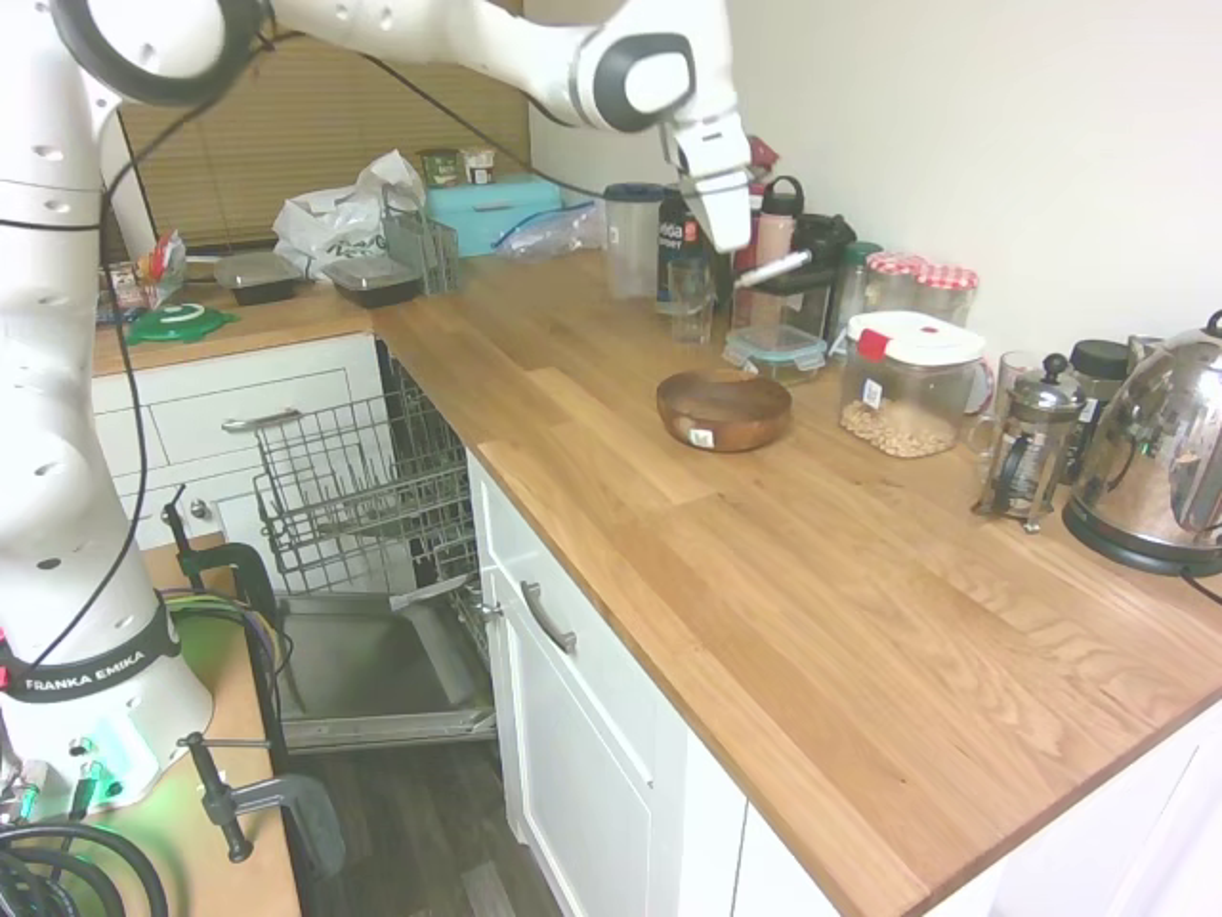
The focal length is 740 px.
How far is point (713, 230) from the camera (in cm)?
76.2
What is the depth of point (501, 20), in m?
0.71
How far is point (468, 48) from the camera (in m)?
0.70
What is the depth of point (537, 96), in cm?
76.3
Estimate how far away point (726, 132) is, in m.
0.73
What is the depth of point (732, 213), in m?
0.75
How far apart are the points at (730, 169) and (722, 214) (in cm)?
4.4
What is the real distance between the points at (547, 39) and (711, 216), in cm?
23.8
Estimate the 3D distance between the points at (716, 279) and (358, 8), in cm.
48.0
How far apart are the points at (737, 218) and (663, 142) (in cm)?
11.8
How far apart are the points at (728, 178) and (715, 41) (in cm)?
12.8
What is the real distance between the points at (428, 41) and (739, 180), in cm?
31.5
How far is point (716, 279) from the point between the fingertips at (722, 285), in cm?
1.9
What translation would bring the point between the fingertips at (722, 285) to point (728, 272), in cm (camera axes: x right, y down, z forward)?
0.4, -1.1, -2.1
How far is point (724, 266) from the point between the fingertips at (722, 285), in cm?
3.2
